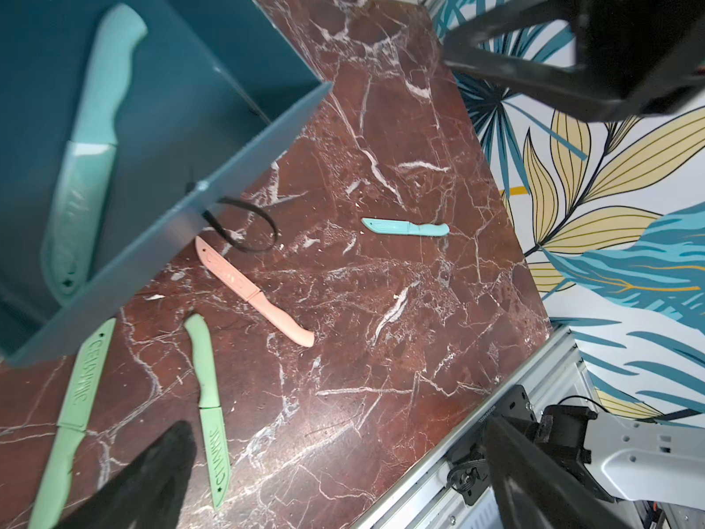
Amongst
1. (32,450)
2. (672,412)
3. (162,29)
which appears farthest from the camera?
(672,412)

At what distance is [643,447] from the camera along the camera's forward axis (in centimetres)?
30.2

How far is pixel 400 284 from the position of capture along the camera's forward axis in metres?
0.450

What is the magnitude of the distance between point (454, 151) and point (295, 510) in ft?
1.945

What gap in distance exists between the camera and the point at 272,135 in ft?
0.519

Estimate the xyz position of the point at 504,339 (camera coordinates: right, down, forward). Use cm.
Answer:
(27.1, 12.5, 54.5)

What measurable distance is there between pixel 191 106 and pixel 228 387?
0.246 m

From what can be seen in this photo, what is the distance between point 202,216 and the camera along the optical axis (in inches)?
5.97

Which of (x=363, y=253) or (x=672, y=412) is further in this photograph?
(x=672, y=412)

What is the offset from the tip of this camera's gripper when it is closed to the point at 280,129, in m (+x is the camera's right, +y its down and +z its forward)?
(-0.035, -0.119, 0.065)

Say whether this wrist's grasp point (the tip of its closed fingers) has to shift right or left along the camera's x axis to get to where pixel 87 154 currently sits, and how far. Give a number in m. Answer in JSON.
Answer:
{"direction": "left", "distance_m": 0.136}

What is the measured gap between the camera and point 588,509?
63mm

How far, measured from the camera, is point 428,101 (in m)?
0.583

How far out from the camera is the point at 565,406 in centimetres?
38.9

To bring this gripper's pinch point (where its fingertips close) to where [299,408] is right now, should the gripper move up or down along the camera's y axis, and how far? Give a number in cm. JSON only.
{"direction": "down", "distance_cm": 10.3}

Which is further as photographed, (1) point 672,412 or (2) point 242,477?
(1) point 672,412

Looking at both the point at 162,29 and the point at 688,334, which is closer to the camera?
the point at 162,29

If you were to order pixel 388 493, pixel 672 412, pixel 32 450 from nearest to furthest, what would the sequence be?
pixel 32 450
pixel 388 493
pixel 672 412

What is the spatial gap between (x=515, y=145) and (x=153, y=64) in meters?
0.659

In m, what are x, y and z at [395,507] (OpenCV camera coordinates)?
(0.052, 0.280, 0.368)

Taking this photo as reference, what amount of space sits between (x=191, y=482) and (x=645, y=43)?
407 mm

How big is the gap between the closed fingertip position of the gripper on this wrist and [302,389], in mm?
266

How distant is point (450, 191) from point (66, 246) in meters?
0.540

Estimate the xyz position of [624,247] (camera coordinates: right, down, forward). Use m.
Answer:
(0.475, -0.027, 0.544)

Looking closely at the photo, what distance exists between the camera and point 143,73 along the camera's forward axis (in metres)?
0.174

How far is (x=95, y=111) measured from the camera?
0.153 meters

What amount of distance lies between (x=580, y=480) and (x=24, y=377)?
540mm
